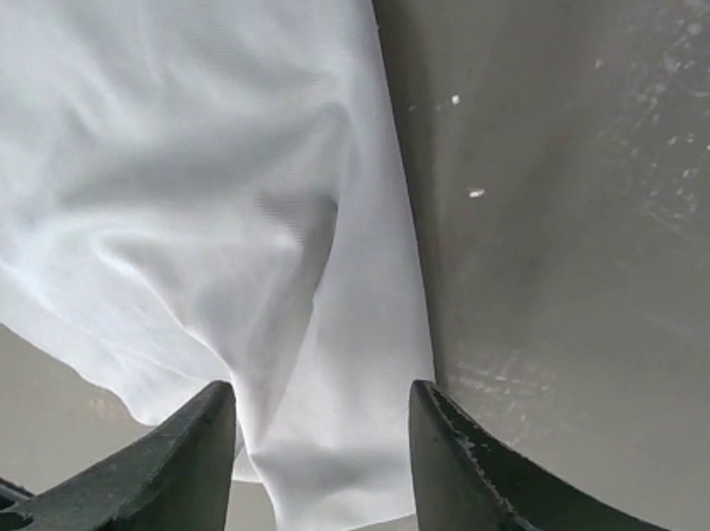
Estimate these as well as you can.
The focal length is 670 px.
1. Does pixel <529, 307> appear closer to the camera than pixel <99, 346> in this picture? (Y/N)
Y.
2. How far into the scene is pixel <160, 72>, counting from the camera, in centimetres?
15.0
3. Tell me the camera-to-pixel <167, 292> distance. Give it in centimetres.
17.4
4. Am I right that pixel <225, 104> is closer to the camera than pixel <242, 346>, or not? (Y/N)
Y.
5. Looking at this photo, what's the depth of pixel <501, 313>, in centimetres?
15.9
